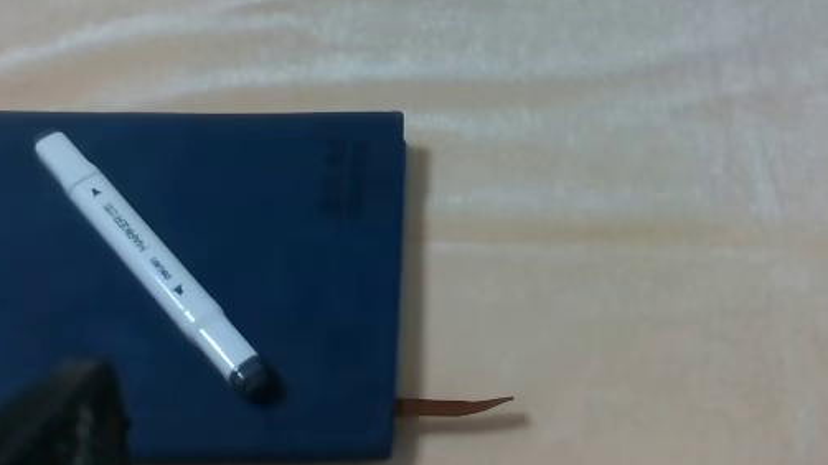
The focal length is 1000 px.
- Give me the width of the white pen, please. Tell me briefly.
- Approximately 1.5 cm.
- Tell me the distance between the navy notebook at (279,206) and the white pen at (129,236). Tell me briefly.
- Estimated: 5.9 cm.
